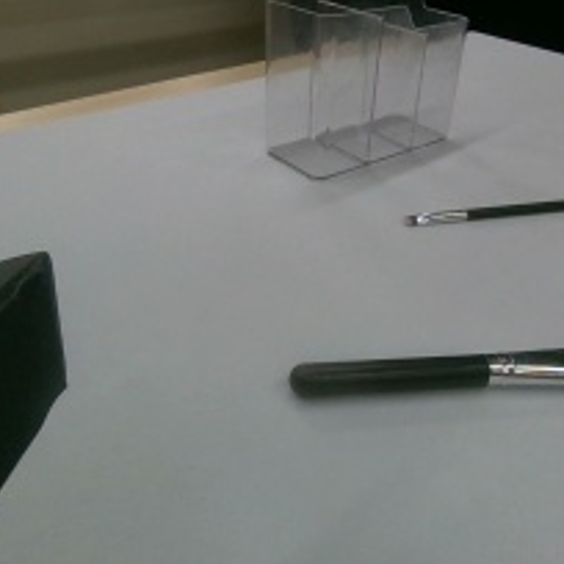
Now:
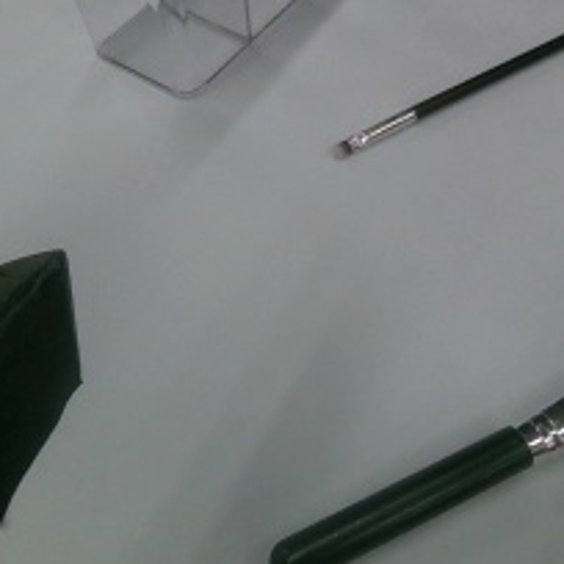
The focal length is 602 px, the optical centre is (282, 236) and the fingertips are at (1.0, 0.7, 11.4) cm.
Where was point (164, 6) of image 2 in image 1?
[317, 140]
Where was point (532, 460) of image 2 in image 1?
[488, 377]
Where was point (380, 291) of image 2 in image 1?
[410, 289]
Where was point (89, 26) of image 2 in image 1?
[268, 139]
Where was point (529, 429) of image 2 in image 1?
[493, 358]
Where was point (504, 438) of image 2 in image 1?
[472, 358]
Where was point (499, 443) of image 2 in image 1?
[464, 359]
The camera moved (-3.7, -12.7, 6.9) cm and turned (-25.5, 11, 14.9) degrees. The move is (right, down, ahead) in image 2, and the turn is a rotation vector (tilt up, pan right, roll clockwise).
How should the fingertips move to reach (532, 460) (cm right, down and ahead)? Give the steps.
In image 1: (488, 377)
Lens distortion: small
With the camera's turn undone = (488, 377) rotated by (25.5, -11, -14.9) degrees = (360, 65)
Disparity in y = 65 - 460 = -395 px
Pixels from centre = 65 - 236 = -171 px
Depth = (focal length * move down - pixels from centre * move ahead) / disparity = (602 * (-12.7) - (-171) * 6.9) / (-395) = (-7645.4 - (-1179.9)) / (-395) = -6465.5 / (-395) = 16.4 cm
Right of the camera = (x - centre x) * depth / focal length = (532 - 282) * 16.4 / 602 = 6.8 cm
Down from the camera = (y - centre y) * depth / focal length = (460 - 236) * 16.4 / 602 = 6.1 cm
From the fingertips = (right, down, depth) - fingertips = (6.8, 6.1, 16.4) - (1.0, 0.7, 11.4) = (5.8, 5.4, 5.0) cm
Between the fingers? no
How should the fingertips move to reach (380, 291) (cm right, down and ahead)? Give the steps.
In image 1: (410, 289)
Lens distortion: small
With the camera's turn undone = (410, 289) rotated by (25.5, -11, -14.9) degrees = (270, -7)
Disparity in y = -7 - 291 = -298 px
Pixels from centre = -7 - 236 = -243 px
Depth = (focal length * move down - pixels from centre * move ahead) / disparity = (602 * (-12.7) - (-243) * 6.9) / (-298) = (-7645.4 - (-1676.7)) / (-298) = -5968.7 / (-298) = 20.0 cm
Right of the camera = (x - centre x) * depth / focal length = (380 - 282) * 20.0 / 602 = 3.3 cm
Down from the camera = (y - centre y) * depth / focal length = (291 - 236) * 20.0 / 602 = 1.8 cm
From the fingertips = (right, down, depth) - fingertips = (3.3, 1.8, 20.0) - (1.0, 0.7, 11.4) = (2.3, 1.1, 8.6) cm
Between the fingers? no
